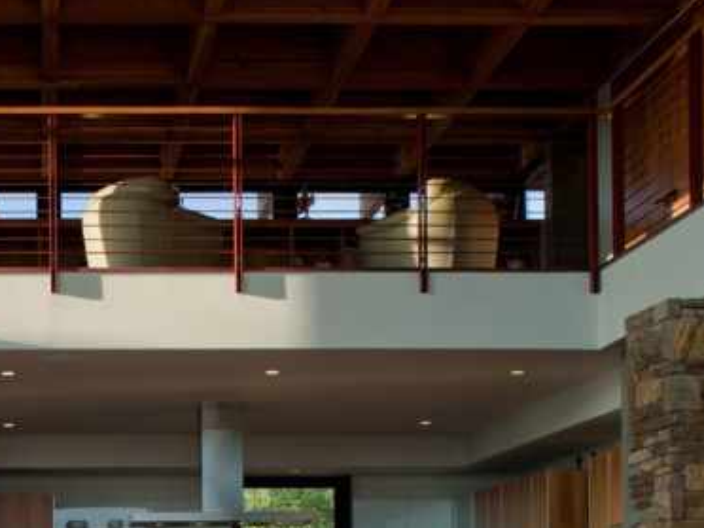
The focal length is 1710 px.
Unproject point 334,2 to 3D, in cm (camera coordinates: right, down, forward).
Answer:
(-12, -168, 1116)

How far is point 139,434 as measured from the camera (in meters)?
14.4

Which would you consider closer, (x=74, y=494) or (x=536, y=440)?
(x=536, y=440)

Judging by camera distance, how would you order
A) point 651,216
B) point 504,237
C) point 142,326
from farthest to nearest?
point 504,237
point 651,216
point 142,326

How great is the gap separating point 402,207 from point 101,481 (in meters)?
3.71

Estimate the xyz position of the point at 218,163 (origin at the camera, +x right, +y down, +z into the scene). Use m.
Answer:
(-1.13, -0.85, 14.49)

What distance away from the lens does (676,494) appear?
8.78 meters

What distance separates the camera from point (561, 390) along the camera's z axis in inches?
476

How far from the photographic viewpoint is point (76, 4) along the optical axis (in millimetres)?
11230

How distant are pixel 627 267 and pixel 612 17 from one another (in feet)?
7.41

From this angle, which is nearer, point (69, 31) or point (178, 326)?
point (178, 326)

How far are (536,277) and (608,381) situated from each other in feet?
4.04

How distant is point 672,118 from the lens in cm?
1143

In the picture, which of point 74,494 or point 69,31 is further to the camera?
point 74,494

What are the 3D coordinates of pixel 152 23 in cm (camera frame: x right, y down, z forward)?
(-134, -161, 1147)

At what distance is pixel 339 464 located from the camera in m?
15.2

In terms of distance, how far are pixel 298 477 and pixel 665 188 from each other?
5570mm

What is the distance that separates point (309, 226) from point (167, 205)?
13.6ft

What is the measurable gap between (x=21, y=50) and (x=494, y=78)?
349cm

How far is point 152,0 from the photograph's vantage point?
11.1 metres

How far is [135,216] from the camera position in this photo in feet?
34.6

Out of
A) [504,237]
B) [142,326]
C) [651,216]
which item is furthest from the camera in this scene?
[504,237]

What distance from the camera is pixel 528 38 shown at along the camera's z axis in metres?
12.7
